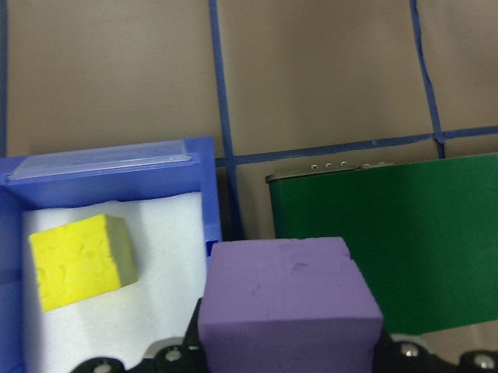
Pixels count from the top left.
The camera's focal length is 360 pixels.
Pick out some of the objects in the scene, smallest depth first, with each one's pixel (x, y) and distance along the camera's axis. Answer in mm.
1. yellow sponge block: [82, 259], 276 mm
2. green clipboard: [422, 237], 319 mm
3. blue plastic bin: [160, 177], 332 mm

